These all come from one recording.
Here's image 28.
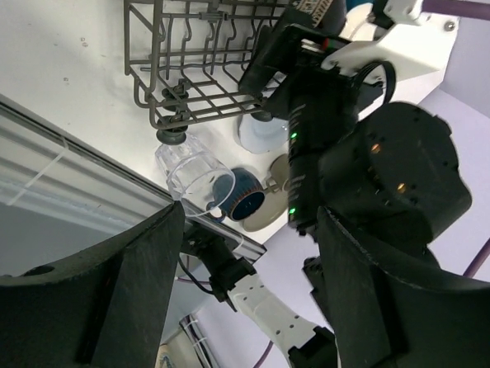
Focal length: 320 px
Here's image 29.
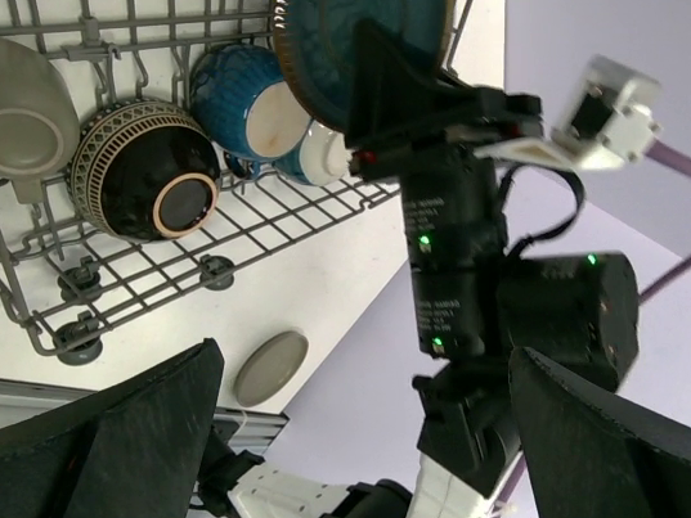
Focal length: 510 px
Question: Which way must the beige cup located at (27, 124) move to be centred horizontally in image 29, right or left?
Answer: right

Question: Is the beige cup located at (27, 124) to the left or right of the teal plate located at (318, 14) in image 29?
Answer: left

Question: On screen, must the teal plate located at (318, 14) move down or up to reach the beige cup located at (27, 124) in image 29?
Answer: down

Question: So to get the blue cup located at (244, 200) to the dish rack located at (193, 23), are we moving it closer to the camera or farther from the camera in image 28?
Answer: closer

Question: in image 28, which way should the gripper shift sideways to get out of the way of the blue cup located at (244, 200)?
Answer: right

